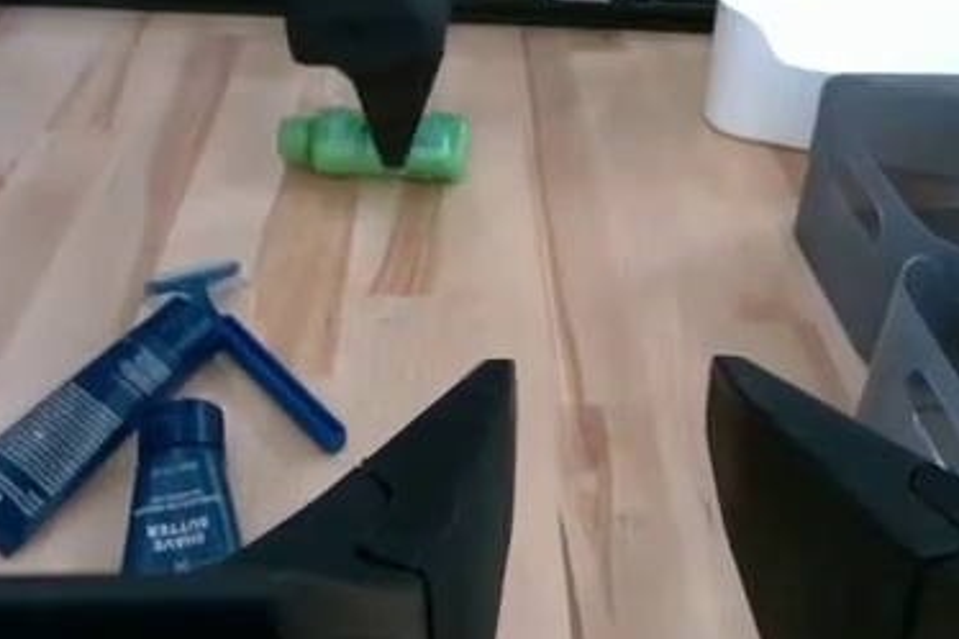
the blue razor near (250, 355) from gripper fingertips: 10.4 in
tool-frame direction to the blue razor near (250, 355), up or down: down
